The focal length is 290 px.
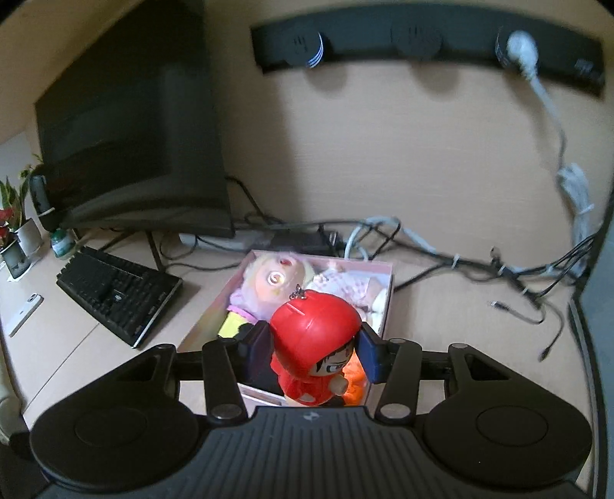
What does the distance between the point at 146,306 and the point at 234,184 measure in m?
0.27

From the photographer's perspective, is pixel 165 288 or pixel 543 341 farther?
pixel 165 288

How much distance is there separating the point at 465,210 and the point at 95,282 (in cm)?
65.2

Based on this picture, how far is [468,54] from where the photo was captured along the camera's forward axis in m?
0.23

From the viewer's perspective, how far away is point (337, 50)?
11.48 inches

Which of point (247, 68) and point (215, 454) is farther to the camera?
point (247, 68)

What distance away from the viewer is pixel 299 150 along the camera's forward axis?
1.368 feet

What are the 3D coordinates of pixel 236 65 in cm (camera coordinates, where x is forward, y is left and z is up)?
(36.3, 11.9, 31.0)

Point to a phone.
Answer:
[25,311]

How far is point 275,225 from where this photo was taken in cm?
49.0

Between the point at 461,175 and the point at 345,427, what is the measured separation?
0.38 meters

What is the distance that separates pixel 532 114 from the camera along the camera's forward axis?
9.57 inches

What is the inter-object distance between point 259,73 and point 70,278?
0.57 metres

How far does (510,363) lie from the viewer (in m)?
0.26

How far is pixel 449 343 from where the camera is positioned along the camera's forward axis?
0.30m

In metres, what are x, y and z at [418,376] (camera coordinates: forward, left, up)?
(0.071, -0.030, -0.032)

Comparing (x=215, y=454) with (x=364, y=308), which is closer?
(x=215, y=454)

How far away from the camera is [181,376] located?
0.08 meters
